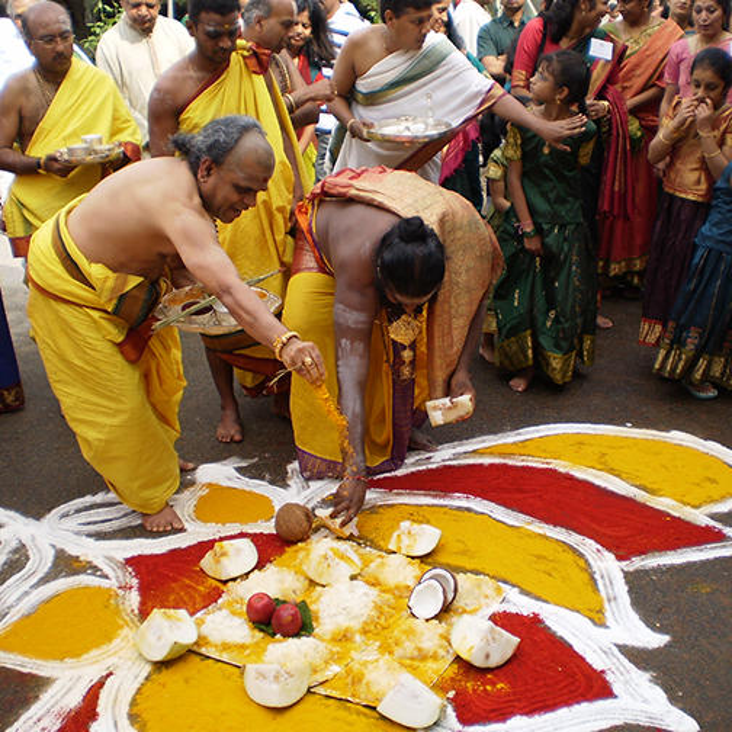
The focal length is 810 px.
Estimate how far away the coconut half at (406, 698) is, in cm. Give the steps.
Edges: (389, 688), (437, 722)
Physical span ≈ 17.5 cm
Span in pixels = sqrt((437 - 389)^2 + (722 - 688)^2) = 59 px
Distance = focal length * physical span / span in pixels = 810 * 17.5 / 59 = 240.3 cm
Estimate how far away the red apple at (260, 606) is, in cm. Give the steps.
Edges: (260, 592), (260, 625)
Physical span ≈ 11.4 cm
Span in pixels = 625 - 592 = 33 px
Distance = focal length * physical span / span in pixels = 810 * 11.4 / 33 = 279.8 cm
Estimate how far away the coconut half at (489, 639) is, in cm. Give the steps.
Edges: (452, 624), (510, 659)
Physical span ≈ 21.6 cm
Span in pixels = sqrt((510 - 452)^2 + (659 - 624)^2) = 68 px
Distance = focal length * physical span / span in pixels = 810 * 21.6 / 68 = 257.3 cm
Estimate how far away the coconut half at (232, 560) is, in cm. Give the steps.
Edges: (201, 560), (258, 560)
Physical span ≈ 22.2 cm
Span in pixels = 258 - 201 = 57 px
Distance = focal length * physical span / span in pixels = 810 * 22.2 / 57 = 315.5 cm
